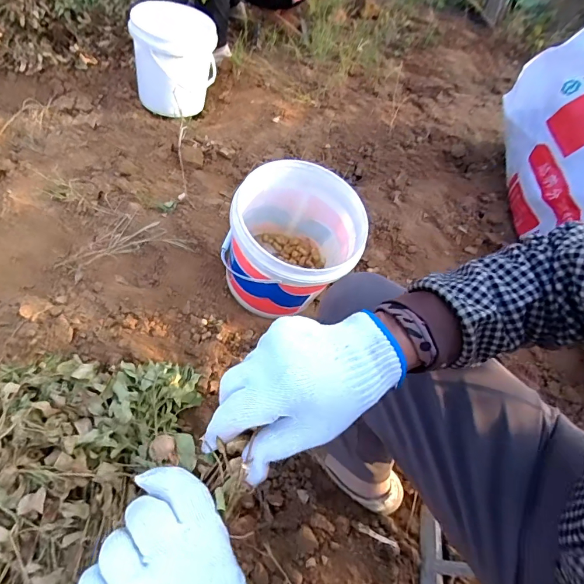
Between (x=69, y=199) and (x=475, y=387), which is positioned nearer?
(x=475, y=387)

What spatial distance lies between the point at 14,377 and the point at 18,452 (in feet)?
0.643

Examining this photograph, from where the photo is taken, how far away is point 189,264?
0.917m

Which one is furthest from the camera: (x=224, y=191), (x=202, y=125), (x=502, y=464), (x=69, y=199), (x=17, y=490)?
(x=202, y=125)

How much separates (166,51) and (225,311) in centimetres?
74.3

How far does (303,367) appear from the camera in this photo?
27.2 cm

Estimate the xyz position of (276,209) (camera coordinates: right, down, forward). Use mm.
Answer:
(-36, -188, 894)

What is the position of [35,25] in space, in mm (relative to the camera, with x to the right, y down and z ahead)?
(-843, -877, 1213)

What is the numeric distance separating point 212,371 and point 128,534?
53.2 centimetres

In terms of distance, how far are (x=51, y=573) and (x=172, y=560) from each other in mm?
463

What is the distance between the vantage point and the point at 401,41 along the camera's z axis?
1.585 meters

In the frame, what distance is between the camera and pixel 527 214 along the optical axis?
106.8cm

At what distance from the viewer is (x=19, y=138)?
112.8cm

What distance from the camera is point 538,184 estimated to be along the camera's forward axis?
38.96 inches

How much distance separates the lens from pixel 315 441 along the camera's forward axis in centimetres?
28.4

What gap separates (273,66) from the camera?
1339 mm

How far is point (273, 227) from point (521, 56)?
1551 mm

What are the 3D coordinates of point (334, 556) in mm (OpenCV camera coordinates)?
(64, 418, 670)

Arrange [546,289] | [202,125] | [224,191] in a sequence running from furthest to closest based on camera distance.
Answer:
[202,125]
[224,191]
[546,289]

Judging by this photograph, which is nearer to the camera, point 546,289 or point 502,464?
point 546,289

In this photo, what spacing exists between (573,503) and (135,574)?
0.303 m

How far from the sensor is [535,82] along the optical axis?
1.028 meters

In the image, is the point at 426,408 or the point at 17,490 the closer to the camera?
the point at 426,408
